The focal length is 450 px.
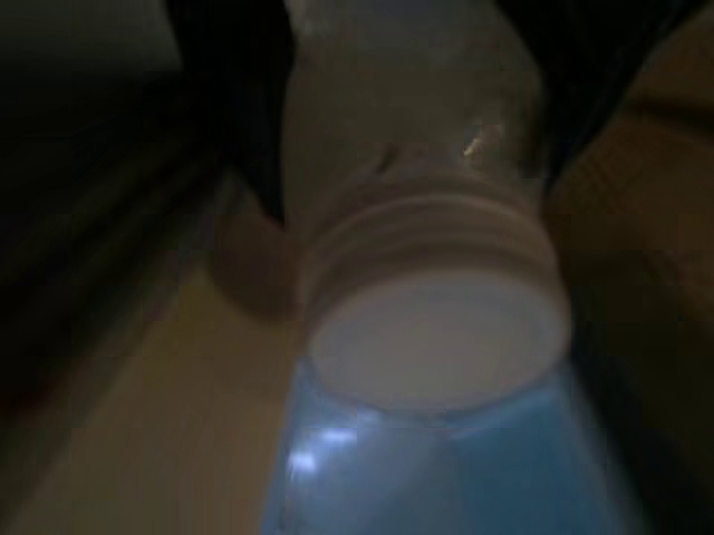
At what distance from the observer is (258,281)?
4.50 inches

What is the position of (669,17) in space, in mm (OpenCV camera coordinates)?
(37, -29, 55)

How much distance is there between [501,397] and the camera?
6.3 cm

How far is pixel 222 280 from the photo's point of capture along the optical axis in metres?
0.104

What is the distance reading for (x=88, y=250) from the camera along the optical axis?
6.7 cm

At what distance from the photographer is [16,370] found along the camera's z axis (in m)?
0.069

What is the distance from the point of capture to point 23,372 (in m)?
0.070

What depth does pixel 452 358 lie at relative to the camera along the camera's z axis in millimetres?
69

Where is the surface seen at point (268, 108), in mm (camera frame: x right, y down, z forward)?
(-12, -20, 59)

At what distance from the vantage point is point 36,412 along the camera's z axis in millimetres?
72

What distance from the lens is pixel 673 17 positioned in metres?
0.055
